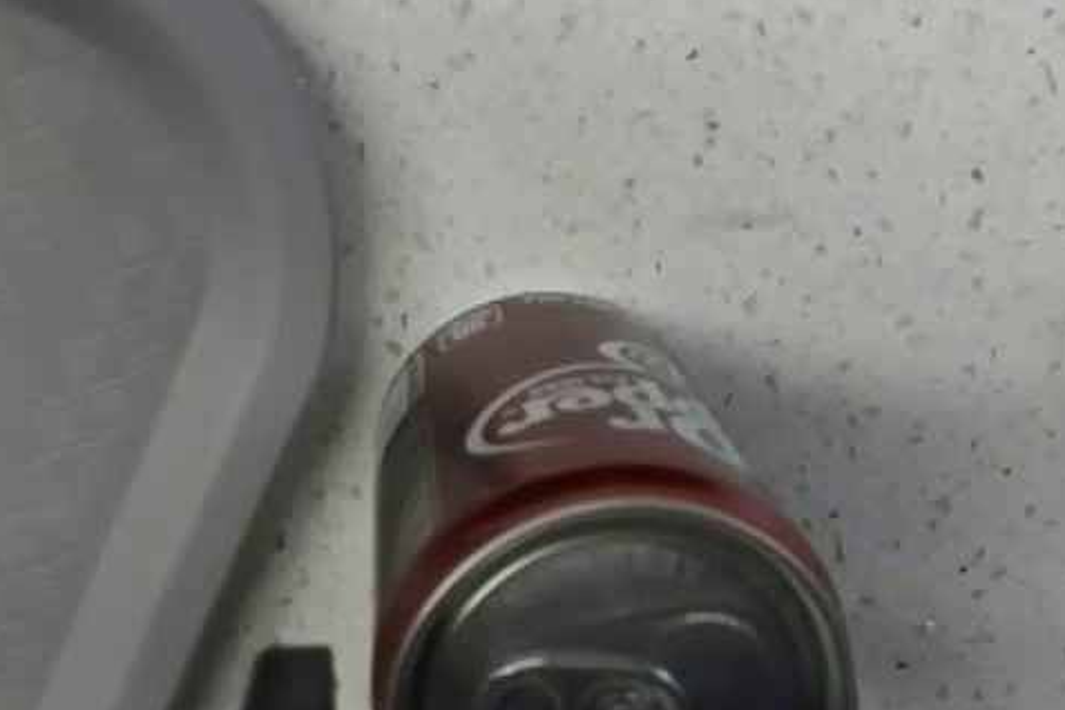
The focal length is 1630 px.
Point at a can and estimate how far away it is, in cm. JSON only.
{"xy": [617, 699], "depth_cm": 18.4}
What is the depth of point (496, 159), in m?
0.266
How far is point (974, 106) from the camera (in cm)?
26.8
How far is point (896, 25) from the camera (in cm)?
26.2
